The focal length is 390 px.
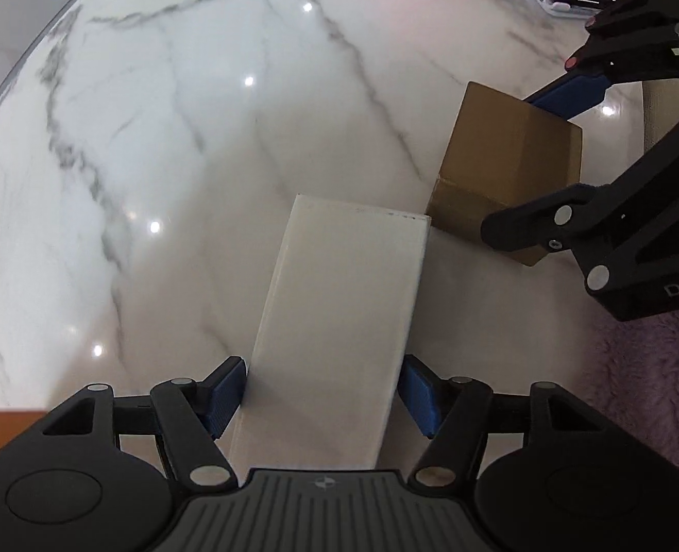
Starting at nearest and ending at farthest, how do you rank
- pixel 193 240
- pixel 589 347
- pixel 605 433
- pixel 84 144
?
1. pixel 605 433
2. pixel 589 347
3. pixel 193 240
4. pixel 84 144

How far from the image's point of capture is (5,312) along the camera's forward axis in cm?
19.6

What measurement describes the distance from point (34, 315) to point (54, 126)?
0.507ft

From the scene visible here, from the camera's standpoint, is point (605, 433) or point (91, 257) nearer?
point (605, 433)

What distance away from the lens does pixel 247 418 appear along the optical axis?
0.133 metres

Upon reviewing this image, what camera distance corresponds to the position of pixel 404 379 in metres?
0.133

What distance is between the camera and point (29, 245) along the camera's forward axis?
0.672 ft

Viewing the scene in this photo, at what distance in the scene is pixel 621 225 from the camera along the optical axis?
0.085 metres

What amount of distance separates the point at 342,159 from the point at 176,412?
150 millimetres

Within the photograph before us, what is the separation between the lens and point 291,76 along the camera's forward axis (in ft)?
0.686

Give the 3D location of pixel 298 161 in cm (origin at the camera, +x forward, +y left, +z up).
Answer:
(19.5, 2.1, 6.0)

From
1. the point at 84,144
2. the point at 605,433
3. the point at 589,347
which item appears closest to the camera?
the point at 605,433

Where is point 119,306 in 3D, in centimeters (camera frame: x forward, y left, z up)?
(18.7, 12.0, -1.7)

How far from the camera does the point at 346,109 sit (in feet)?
0.654

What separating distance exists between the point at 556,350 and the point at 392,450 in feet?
0.294

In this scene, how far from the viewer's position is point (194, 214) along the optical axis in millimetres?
194

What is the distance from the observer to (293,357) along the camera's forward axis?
0.444 feet

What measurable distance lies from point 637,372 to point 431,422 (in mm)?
137

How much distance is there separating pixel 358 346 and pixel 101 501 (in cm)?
9.9

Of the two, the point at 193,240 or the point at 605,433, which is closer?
the point at 605,433

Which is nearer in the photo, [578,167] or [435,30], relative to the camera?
[578,167]

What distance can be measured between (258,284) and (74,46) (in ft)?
1.047

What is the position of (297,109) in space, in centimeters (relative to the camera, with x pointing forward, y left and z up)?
(20.3, 2.3, 9.4)
